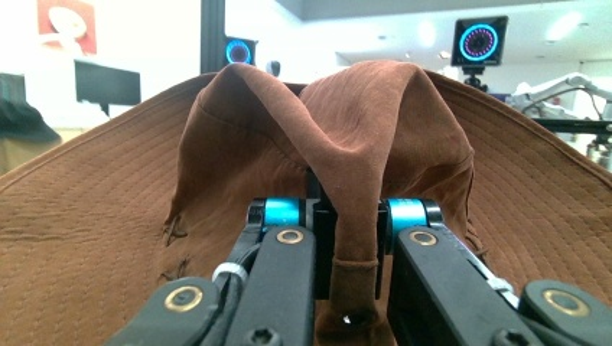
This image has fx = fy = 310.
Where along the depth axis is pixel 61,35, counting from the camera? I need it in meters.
approx. 2.82 meters
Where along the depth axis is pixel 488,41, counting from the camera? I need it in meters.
approx. 1.02 meters
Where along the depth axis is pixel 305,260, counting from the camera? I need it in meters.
approx. 0.07 meters
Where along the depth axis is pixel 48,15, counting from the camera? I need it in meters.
approx. 2.72 meters
